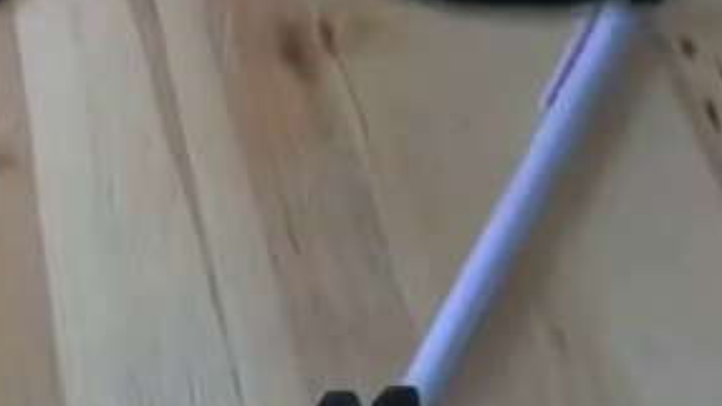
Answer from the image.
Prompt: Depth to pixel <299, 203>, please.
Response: Pixel <299, 203> has a depth from the camera of 21.4 cm.

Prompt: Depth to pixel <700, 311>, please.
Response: Pixel <700, 311> has a depth from the camera of 19.3 cm.

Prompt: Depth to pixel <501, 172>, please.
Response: Pixel <501, 172> has a depth from the camera of 21.4 cm.

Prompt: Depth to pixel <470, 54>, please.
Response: Pixel <470, 54> has a depth from the camera of 23.2 cm.

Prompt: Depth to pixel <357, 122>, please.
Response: Pixel <357, 122> has a depth from the camera of 22.4 cm.

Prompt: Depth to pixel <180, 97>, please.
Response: Pixel <180, 97> has a depth from the camera of 23.3 cm.

